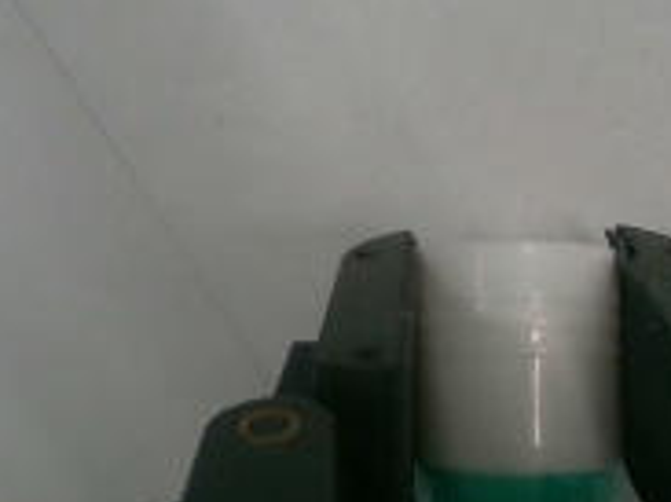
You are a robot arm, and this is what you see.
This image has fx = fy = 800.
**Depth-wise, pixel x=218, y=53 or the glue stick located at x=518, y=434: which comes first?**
The glue stick located at x=518, y=434.

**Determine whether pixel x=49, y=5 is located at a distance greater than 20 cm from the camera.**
Nope.

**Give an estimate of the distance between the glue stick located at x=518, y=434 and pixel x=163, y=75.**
8.2 cm.

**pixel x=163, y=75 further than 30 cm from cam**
Nope.

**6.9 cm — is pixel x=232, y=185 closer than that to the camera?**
Nope.

